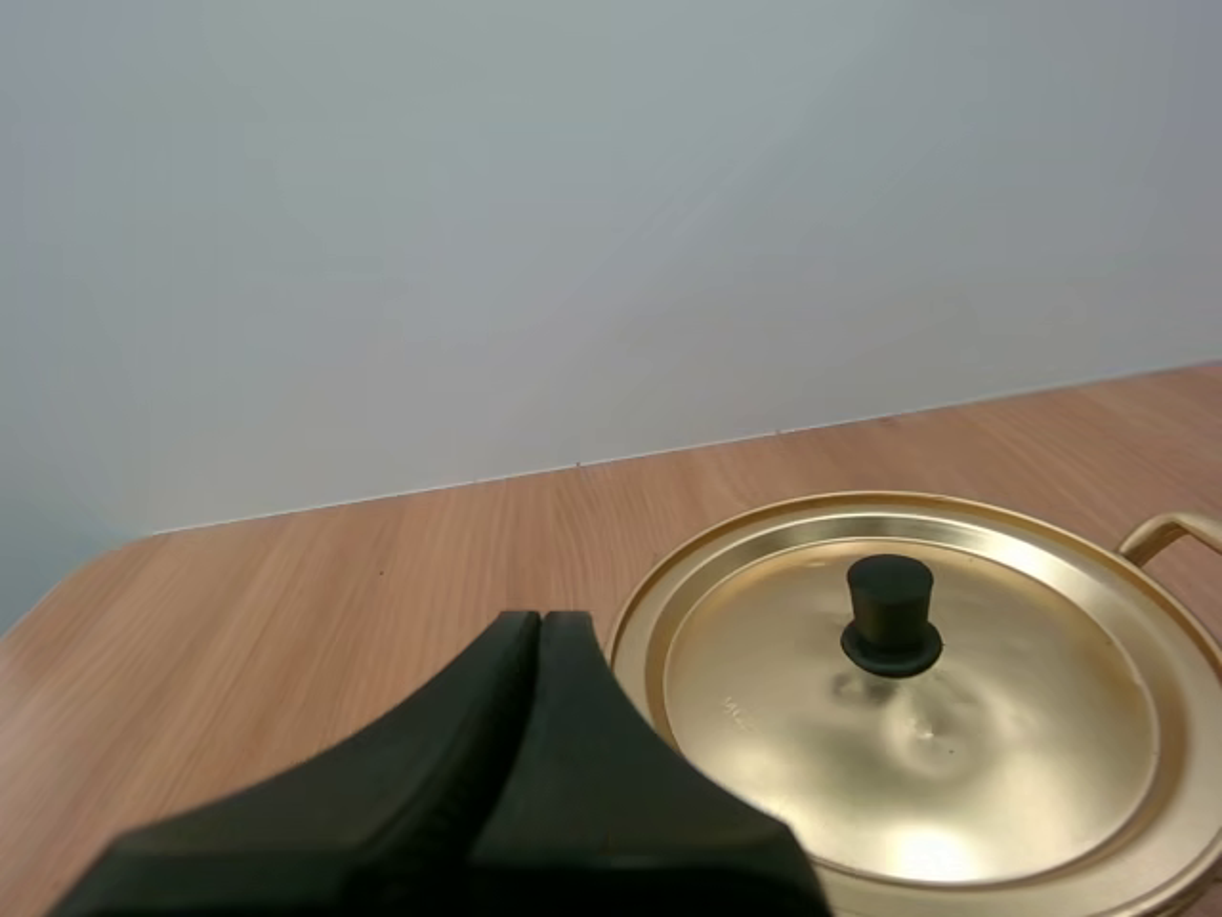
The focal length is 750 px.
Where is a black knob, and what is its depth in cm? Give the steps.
Location: (892, 616)
Edges: (891, 554), (891, 677)
Apparent size = 677 - 554 = 123 px
Actual size ≈ 3.4 cm
Depth = focal length · actual size / apparent size = 750 · 3.4 / 123 = 20.7 cm
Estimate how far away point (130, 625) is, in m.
0.407
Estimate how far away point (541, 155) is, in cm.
41.0
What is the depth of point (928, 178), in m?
0.434
